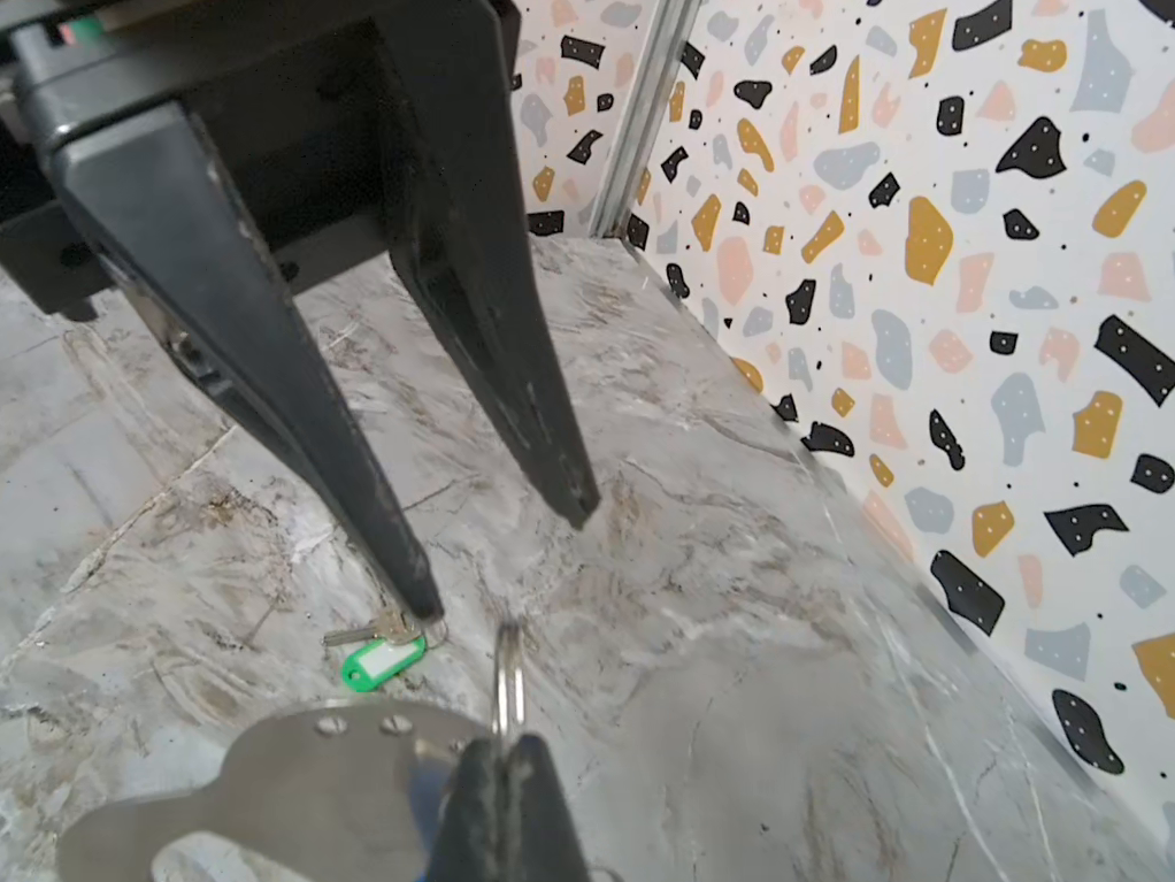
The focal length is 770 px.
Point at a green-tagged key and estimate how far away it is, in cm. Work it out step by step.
Location: (374, 662)
Opposite edges: (345, 682), (427, 636)
Size in the image = √((427 − 345)² + (682 − 636)²) = 94 px
Actual size ≈ 4.9 cm
Depth = focal length × actual size / size in the image = 770 × 4.9 / 94 = 40.1 cm
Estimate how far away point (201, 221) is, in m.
0.110
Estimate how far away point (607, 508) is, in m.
0.546
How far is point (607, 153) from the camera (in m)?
0.911
